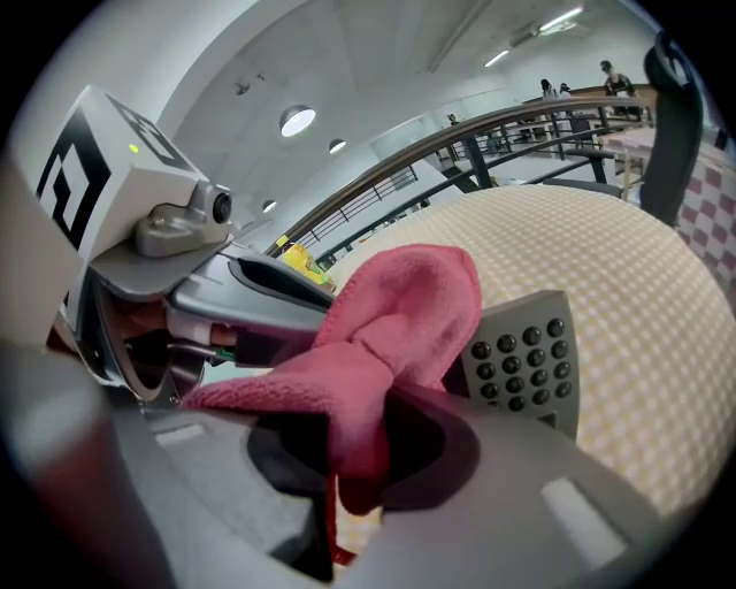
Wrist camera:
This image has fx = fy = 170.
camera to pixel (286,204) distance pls approximately 6.02 meters
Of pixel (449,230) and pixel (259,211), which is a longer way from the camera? pixel (259,211)
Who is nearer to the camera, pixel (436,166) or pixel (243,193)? pixel (243,193)
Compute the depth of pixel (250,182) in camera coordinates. approximately 4.32 meters
